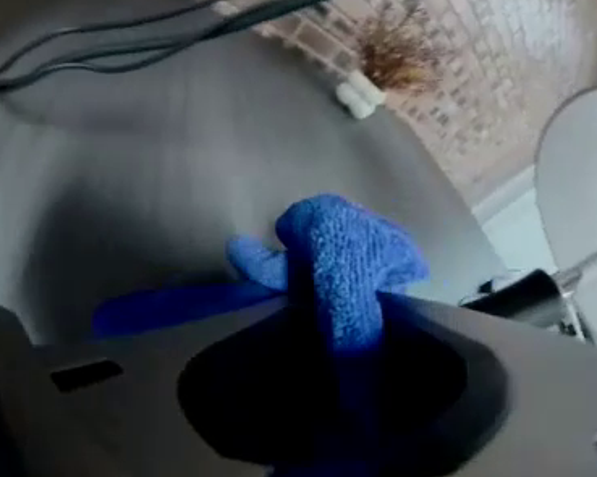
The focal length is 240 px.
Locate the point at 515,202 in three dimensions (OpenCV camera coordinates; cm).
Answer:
(279.2, -30.4, 241.7)

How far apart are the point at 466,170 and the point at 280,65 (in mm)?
1840

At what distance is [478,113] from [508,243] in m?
2.714

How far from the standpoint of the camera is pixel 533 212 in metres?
2.354

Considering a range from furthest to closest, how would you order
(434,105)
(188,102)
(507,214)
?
(507,214)
(434,105)
(188,102)

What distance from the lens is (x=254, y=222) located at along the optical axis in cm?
20.4

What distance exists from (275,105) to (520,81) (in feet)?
4.486

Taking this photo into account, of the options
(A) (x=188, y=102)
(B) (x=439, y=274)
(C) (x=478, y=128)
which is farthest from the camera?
(C) (x=478, y=128)

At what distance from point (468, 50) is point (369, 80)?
0.568 m

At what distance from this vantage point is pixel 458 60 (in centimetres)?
59.2

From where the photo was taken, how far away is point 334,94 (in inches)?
19.21

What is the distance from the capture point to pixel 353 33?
1.515ft

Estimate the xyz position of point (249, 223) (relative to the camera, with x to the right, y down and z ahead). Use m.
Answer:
(-0.039, -0.011, 0.201)

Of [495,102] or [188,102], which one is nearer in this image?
[188,102]

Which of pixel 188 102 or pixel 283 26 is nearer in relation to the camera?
pixel 188 102

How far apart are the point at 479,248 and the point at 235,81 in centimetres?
67.1

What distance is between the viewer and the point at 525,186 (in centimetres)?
240.2

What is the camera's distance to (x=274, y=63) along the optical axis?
1.263 feet

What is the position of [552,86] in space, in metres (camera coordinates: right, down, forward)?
(1.634, -0.880, 0.840)

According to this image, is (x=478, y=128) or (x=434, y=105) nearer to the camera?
(x=434, y=105)

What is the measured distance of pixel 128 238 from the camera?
5.59 inches

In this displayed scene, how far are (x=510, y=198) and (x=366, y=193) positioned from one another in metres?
3.599

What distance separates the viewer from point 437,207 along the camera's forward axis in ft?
1.649
